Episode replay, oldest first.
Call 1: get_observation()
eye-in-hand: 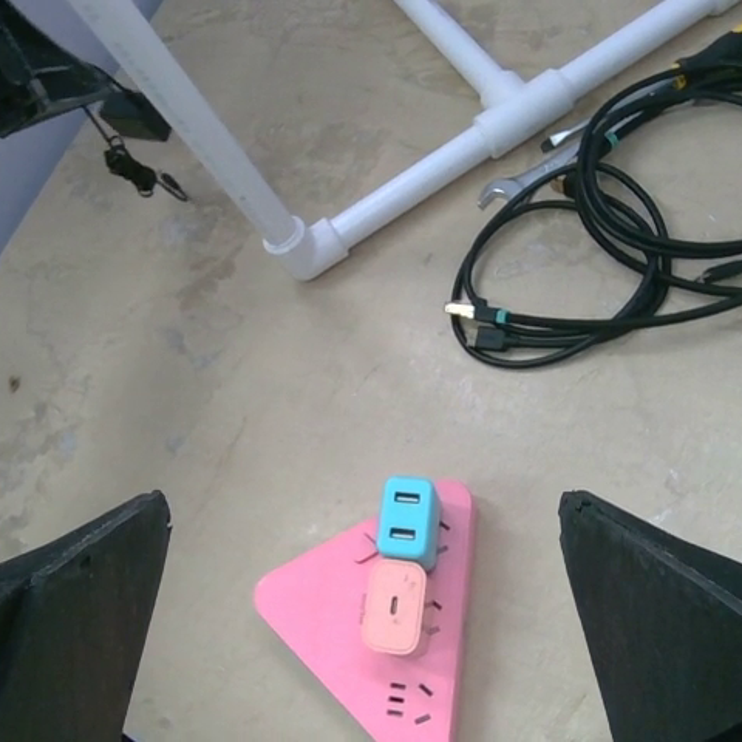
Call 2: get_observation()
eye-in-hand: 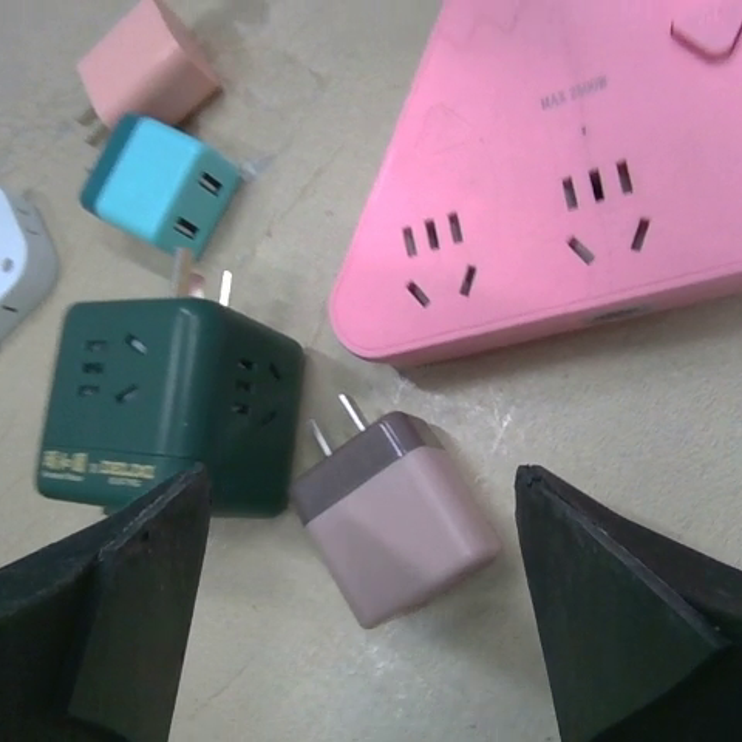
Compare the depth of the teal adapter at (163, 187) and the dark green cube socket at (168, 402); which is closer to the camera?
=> The dark green cube socket
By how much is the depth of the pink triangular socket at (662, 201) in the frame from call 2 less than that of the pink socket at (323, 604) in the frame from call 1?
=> 207 mm
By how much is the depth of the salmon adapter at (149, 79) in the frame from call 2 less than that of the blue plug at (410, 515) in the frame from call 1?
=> 79 mm
